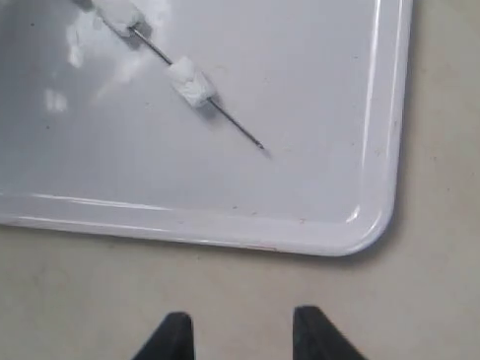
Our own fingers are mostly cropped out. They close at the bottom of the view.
In the wrist camera view, aligning the jaws with the thin metal skewer at (x=144, y=38) takes a move of 5.4 cm to the left and 7.1 cm up.
The planar move that aligns the end effector with the white tray at (x=72, y=137) is 9.8 cm to the left and 1.6 cm up.
The along-axis distance from the fingertips to the white tray at (x=72, y=137) works out to 18.9 cm.
Along the gripper's pointing direction, the thin metal skewer at (x=144, y=38) lies ahead of the fingertips by 20.4 cm.
